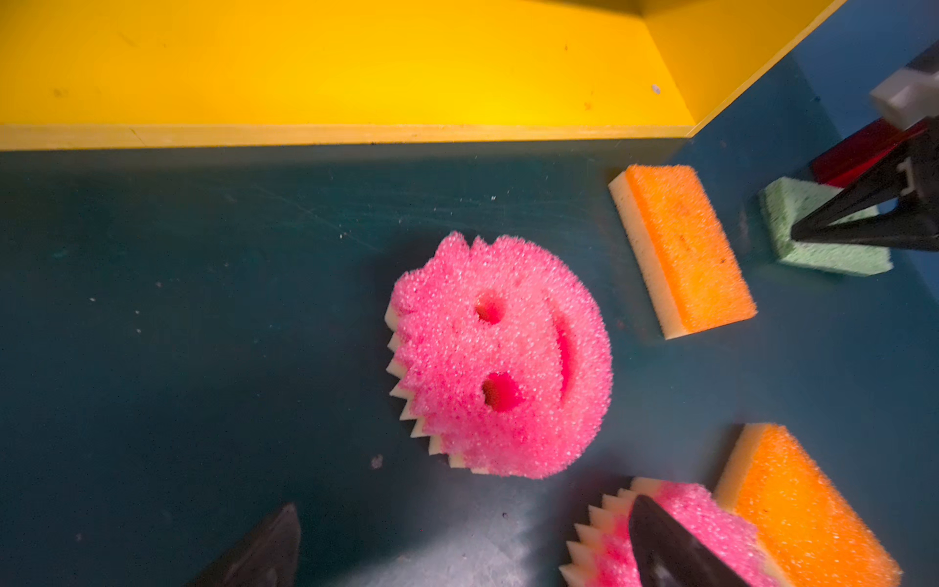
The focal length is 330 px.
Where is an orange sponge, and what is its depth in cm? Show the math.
Location: (696, 284)
Edges: (652, 167), (712, 327)
Apparent span = sqrt((712 - 652)^2 + (327 - 167)^2) = 171 px
Real span: about 11.1 cm
Depth = focal length * real span / apparent span = 330 * 11.1 / 171 = 21.4 cm
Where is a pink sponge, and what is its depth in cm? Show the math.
Location: (500, 363)
Edges: (489, 473), (507, 236)
Apparent span = sqrt((507 - 489)^2 + (473 - 236)^2) = 238 px
Real span: about 9.6 cm
Depth = focal length * real span / apparent span = 330 * 9.6 / 238 = 13.3 cm
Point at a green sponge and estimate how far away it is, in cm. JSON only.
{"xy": [790, 198], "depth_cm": 29.2}
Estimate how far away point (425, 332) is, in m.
0.130
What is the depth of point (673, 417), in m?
0.206
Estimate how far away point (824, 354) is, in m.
0.275
